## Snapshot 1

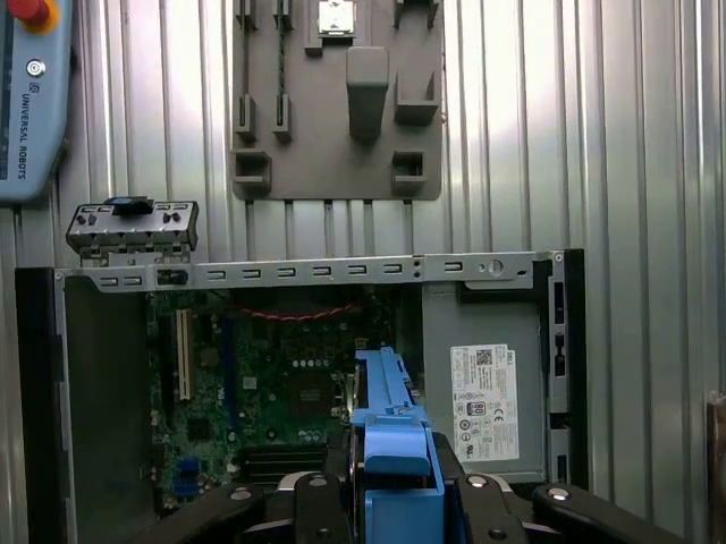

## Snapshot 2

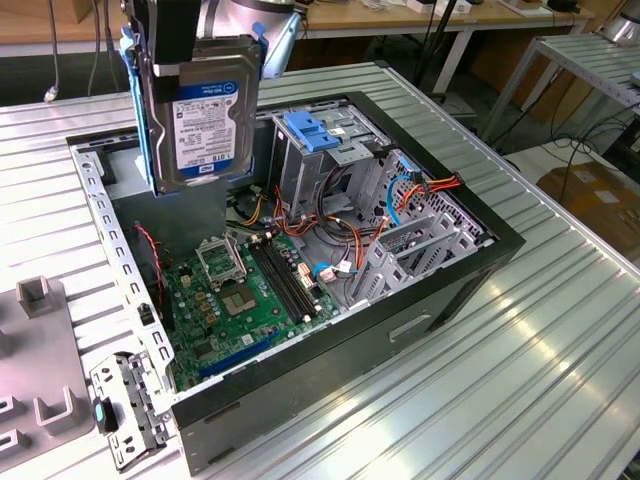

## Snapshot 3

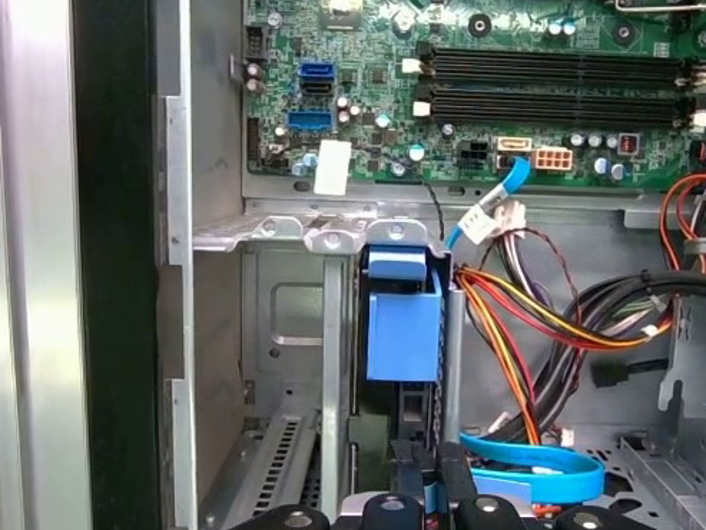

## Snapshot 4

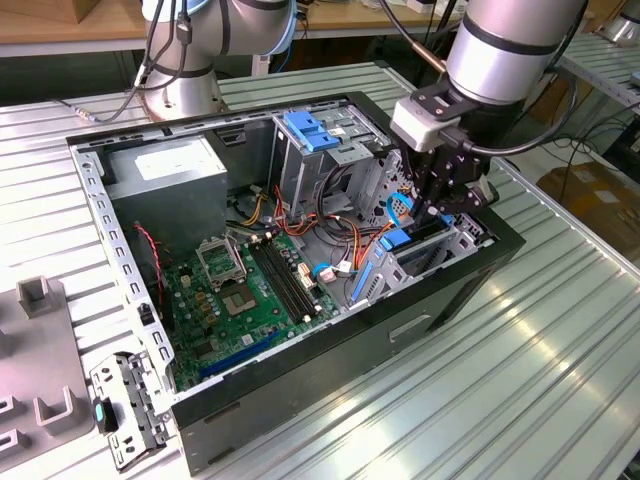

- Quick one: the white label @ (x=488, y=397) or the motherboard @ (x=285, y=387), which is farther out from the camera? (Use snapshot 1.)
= motherboard
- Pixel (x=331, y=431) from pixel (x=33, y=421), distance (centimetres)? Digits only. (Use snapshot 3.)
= 25.6
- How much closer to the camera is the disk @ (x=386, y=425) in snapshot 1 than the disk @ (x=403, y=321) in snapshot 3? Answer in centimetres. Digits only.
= 3.1
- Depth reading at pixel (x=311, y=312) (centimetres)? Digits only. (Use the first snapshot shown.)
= 43.4
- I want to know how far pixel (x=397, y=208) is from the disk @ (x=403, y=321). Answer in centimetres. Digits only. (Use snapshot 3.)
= 14.9
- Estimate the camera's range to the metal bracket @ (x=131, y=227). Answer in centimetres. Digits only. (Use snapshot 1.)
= 31.9
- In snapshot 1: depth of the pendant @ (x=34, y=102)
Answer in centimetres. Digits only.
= 41.7
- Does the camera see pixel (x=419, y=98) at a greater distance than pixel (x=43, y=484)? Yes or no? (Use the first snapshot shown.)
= Yes.
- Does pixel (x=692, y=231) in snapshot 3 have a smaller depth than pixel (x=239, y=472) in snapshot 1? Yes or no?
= Yes.
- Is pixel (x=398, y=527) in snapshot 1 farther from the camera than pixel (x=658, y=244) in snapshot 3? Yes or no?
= No.
